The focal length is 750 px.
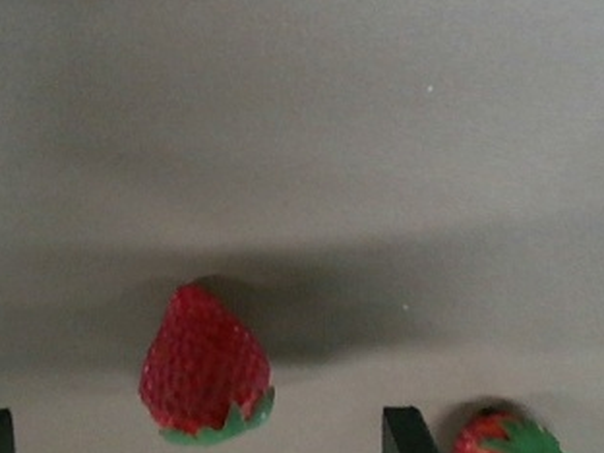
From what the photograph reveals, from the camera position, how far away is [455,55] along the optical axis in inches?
6.54

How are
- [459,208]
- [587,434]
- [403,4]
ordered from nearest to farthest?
[403,4] → [459,208] → [587,434]

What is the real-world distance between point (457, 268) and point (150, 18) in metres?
0.10

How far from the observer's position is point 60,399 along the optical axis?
0.21 metres

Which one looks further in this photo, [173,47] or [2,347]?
[2,347]

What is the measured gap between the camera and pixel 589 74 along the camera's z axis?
171mm

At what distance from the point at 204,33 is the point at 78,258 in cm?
6.6

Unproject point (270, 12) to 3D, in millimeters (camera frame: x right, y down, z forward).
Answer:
(-7, -46, 159)

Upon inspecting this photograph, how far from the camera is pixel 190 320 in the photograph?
18.1 cm

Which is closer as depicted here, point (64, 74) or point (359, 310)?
point (64, 74)

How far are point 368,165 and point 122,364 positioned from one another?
0.09m

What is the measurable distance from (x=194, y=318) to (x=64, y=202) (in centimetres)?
4.2

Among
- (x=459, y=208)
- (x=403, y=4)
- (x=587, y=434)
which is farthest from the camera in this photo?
(x=587, y=434)

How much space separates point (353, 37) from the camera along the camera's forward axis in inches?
6.40

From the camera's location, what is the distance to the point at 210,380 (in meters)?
0.17

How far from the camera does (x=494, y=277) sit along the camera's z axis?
0.20 meters

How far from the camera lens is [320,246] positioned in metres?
0.19

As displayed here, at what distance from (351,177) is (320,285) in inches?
1.22

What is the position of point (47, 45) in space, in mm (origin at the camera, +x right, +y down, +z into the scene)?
(-56, -40, 158)

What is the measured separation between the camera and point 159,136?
0.17 m

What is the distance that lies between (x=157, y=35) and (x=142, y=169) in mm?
33

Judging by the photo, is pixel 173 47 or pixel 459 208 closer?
pixel 173 47

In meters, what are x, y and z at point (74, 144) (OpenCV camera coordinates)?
(-0.053, -0.019, 0.170)
